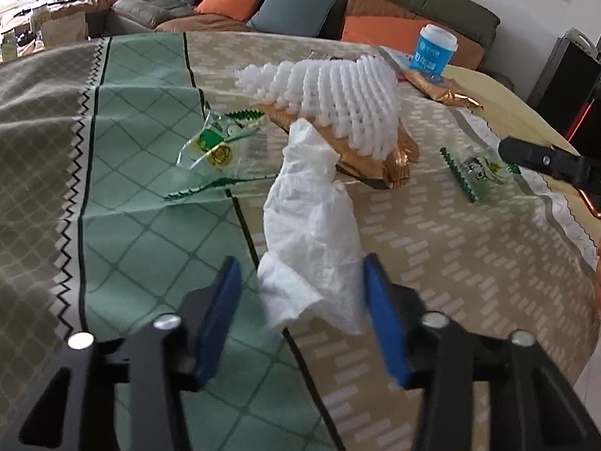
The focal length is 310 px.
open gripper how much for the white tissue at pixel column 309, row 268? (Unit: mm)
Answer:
37
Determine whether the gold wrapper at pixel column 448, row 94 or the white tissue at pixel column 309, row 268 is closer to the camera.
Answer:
white tissue
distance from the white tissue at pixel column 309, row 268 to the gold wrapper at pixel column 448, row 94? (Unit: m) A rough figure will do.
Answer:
0.33
